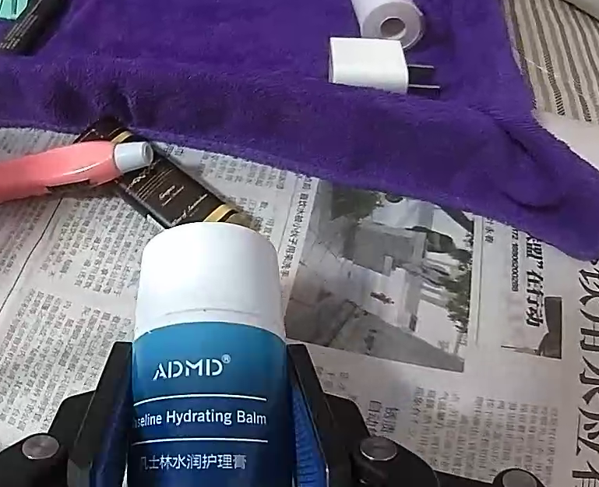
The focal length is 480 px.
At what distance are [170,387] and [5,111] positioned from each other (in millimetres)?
170

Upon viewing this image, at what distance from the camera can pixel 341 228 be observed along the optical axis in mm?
169

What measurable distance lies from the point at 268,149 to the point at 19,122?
4.77 inches

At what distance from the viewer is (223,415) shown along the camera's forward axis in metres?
0.088

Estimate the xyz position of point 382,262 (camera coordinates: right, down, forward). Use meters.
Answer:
(0.028, 0.007, 0.162)

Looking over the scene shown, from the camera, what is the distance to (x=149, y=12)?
0.755 feet

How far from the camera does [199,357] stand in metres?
0.092

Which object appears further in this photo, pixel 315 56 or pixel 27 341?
pixel 315 56

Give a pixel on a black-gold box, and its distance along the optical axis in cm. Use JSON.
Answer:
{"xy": [181, 192], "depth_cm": 16.3}

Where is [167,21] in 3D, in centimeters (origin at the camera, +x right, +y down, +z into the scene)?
(-6.5, -11.7, 22.5)

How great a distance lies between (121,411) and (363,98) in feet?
0.378

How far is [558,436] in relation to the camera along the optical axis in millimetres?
128

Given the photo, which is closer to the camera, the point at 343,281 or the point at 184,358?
the point at 184,358

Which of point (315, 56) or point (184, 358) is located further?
point (315, 56)

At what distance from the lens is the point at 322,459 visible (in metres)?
0.078

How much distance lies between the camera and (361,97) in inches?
5.83

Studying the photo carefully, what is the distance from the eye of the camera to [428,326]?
0.150m

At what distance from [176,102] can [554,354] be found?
16.0 centimetres
